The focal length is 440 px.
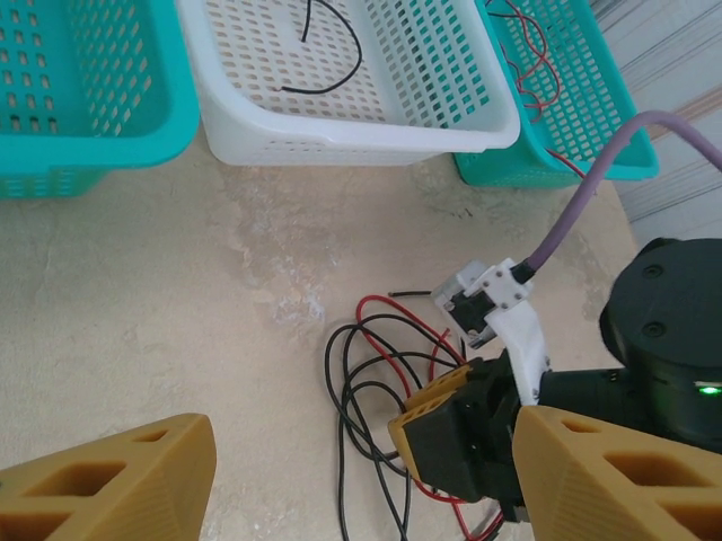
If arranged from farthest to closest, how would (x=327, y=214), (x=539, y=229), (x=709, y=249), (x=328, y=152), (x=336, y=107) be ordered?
1. (x=539, y=229)
2. (x=336, y=107)
3. (x=327, y=214)
4. (x=328, y=152)
5. (x=709, y=249)

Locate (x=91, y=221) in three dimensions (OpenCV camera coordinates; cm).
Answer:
(-15.8, -2.8, 26.0)

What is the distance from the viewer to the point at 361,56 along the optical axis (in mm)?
418

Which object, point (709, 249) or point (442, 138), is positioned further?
point (442, 138)

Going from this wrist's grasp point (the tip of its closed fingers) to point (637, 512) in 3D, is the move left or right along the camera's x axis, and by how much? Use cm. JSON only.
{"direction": "right", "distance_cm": 3.4}

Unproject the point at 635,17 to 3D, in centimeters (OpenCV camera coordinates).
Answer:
(44.4, -39.8, 69.1)

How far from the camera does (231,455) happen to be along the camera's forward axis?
0.856ft

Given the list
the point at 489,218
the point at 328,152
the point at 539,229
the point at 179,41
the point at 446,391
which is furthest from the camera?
the point at 539,229

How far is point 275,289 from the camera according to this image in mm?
311

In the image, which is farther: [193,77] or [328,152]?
[328,152]

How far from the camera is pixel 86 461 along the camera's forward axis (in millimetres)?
72

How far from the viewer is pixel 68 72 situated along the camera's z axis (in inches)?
10.80

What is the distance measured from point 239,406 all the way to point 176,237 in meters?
0.12

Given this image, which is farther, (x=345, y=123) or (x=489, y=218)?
(x=489, y=218)

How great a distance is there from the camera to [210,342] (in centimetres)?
27.6

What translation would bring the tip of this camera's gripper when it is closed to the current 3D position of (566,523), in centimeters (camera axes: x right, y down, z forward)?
(3.4, 0.8, -2.2)

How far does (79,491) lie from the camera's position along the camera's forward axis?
73 mm

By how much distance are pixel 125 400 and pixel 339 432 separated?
137mm

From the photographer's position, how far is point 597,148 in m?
0.55

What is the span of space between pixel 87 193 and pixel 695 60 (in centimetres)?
80.2

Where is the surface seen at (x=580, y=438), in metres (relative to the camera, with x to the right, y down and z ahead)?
(0.038, 0.029, 0.073)

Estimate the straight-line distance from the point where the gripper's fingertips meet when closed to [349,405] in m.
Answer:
0.23

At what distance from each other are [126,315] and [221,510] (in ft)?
0.41

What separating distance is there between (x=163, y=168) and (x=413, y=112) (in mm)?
237

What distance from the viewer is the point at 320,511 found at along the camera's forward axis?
0.28m

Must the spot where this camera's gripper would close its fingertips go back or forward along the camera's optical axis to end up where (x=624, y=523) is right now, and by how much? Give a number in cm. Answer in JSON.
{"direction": "back", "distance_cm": 3.8}

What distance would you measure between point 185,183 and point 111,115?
0.217 feet
